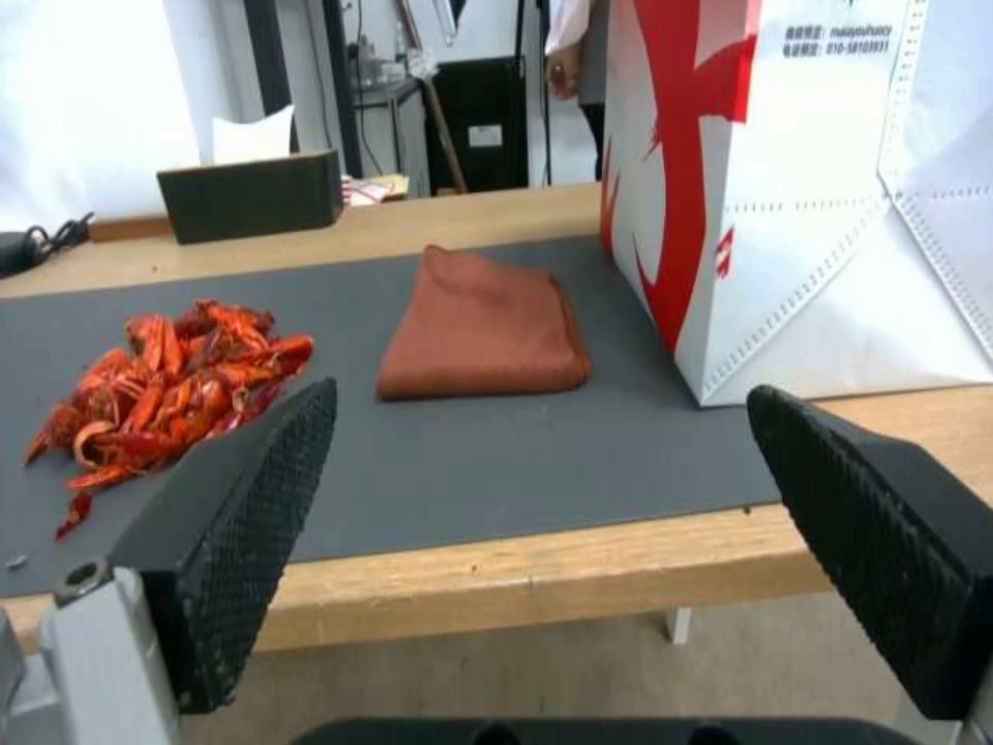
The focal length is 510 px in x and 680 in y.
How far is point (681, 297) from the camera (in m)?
0.342
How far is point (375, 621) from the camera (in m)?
0.242
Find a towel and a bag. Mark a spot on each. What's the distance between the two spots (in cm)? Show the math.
Towel: pixel (480, 332), depth ≈ 39.3 cm
Bag: pixel (786, 185), depth ≈ 27.7 cm
Difference across the image ≈ 18.0 cm
Depth difference = 39.3 - 27.7 = 11.6 cm
Total distance = √(difference across the image² + depth difference²) = √(18.0² + 11.6²) = 21.4 cm
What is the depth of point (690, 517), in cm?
25.8
